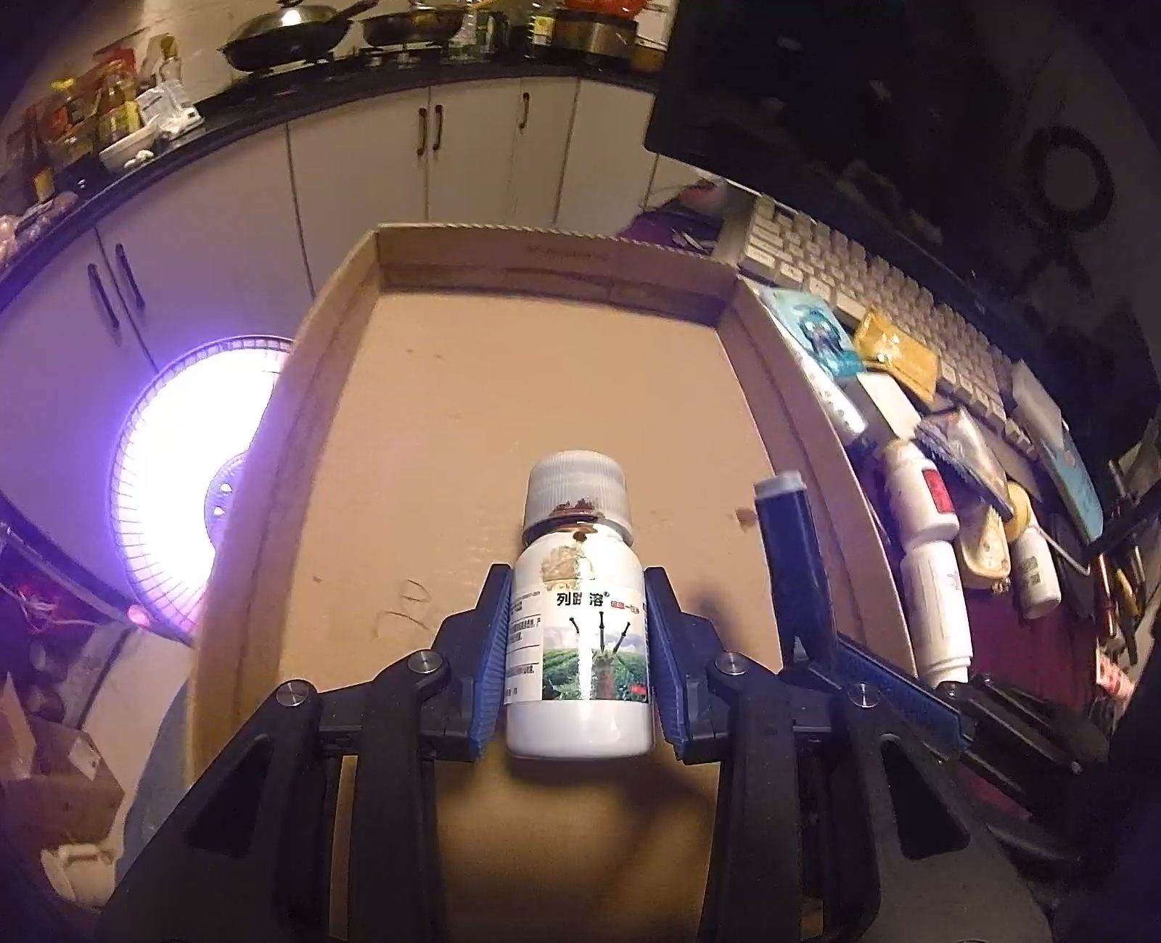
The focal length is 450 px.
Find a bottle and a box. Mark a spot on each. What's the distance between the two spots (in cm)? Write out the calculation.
Bottle: pixel (577, 639), depth ≈ 8.6 cm
Box: pixel (552, 247), depth ≈ 20.8 cm
Offset in the image plane ≈ 14.9 cm
Depth offset = 20.8 - 8.6 = 12.2 cm
Total distance = √(offset in the image plane² + depth offset²) = √(14.9² + 12.2²) = 19.3 cm
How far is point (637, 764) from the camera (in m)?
0.111
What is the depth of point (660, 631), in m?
0.088
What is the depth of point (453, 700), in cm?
7.0
